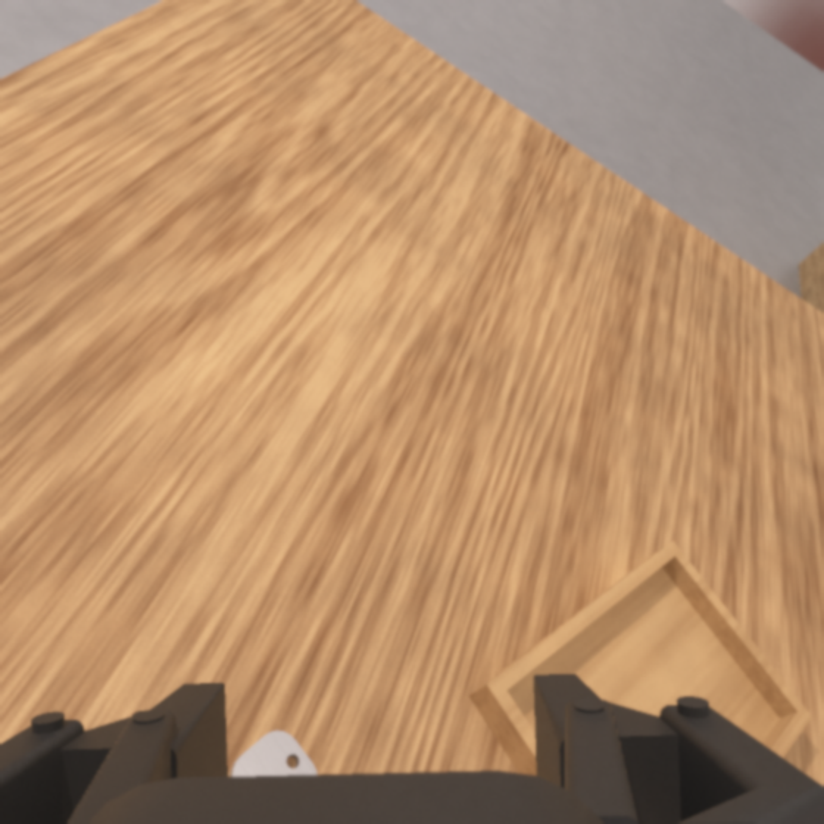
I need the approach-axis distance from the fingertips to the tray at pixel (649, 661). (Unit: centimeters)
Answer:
16.7 centimeters
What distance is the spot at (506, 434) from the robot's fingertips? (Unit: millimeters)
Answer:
220 millimeters
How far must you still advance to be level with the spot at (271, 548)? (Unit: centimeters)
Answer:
12.4 centimeters
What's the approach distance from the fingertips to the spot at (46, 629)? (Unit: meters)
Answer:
0.078 meters
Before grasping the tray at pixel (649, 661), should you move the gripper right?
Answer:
yes
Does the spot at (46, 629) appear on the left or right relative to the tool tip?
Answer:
left
